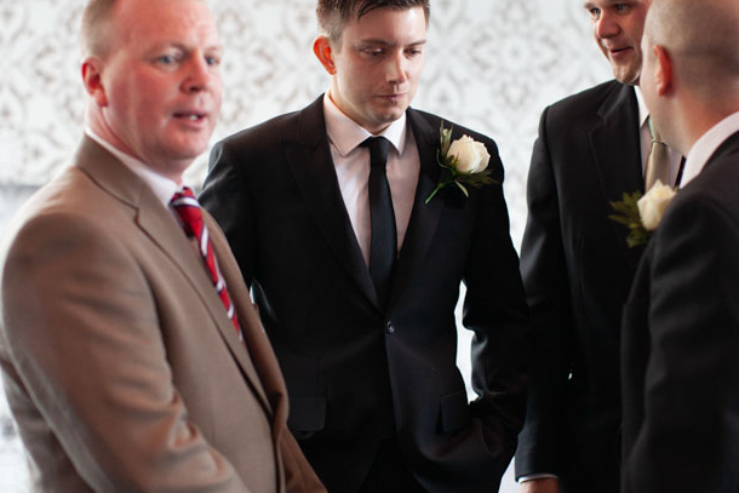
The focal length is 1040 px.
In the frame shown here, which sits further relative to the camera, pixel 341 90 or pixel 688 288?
pixel 341 90

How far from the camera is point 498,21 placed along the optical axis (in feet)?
15.1

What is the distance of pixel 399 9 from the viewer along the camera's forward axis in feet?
7.28

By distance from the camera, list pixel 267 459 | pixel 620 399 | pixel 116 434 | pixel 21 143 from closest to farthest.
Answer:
pixel 116 434 → pixel 267 459 → pixel 620 399 → pixel 21 143

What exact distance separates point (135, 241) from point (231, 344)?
0.81ft

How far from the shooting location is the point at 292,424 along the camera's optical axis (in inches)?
85.9

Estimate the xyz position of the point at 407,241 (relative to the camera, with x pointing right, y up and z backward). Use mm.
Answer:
(82, 11, -2245)

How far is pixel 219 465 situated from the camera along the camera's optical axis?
5.12 ft

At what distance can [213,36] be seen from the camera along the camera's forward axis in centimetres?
168

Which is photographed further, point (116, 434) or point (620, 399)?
point (620, 399)

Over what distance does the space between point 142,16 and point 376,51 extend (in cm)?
72

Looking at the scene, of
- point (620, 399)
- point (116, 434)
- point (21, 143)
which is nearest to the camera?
point (116, 434)

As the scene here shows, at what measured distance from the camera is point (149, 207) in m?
1.61

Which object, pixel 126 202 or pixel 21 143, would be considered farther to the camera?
pixel 21 143

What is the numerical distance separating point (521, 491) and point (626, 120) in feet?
2.80

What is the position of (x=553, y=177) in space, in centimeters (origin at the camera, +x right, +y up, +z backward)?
(41, 16, -234)

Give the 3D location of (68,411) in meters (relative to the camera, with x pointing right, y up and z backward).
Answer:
(-0.42, -0.23, -1.44)

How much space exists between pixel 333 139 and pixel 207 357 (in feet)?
2.77

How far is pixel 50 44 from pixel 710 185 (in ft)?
12.1

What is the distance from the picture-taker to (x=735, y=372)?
146 centimetres

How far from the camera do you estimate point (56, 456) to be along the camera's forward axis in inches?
60.4

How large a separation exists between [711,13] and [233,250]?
1114 mm

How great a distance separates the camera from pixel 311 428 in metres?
2.18
